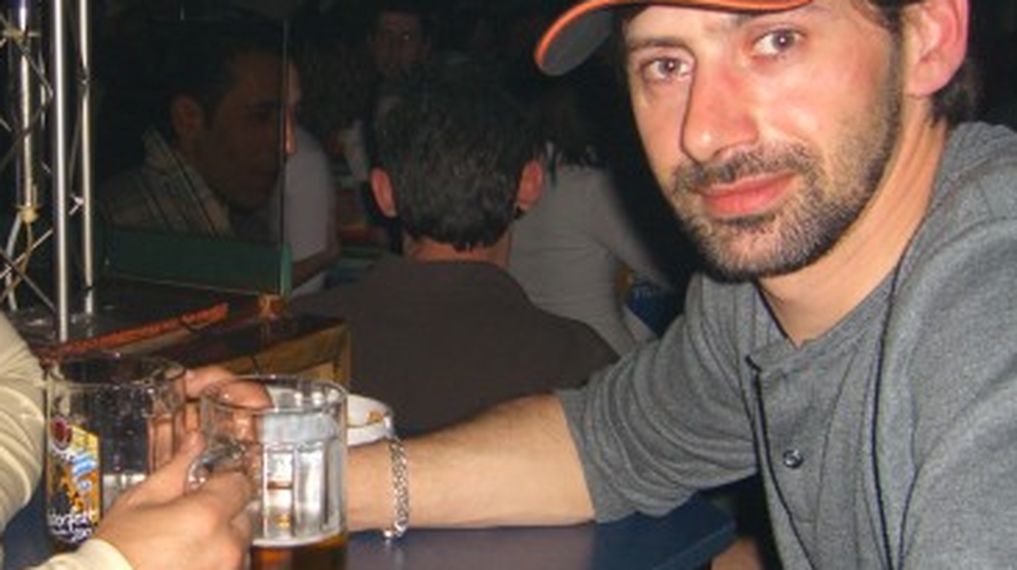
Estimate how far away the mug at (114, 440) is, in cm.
120.5
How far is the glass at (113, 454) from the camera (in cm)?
120.5
